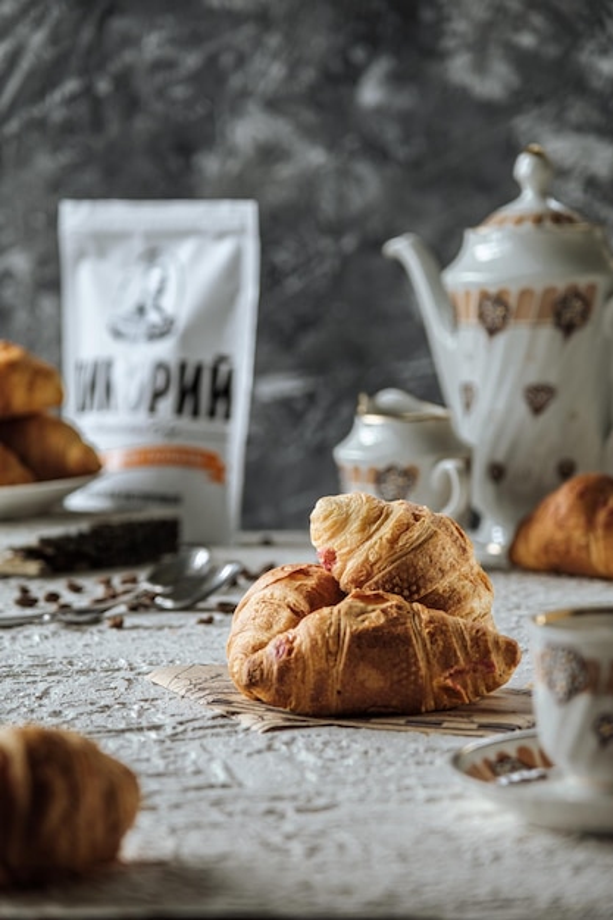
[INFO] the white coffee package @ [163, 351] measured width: 0.13 m
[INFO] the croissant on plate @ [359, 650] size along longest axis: 0.12 m
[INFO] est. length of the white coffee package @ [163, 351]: 0.23 m
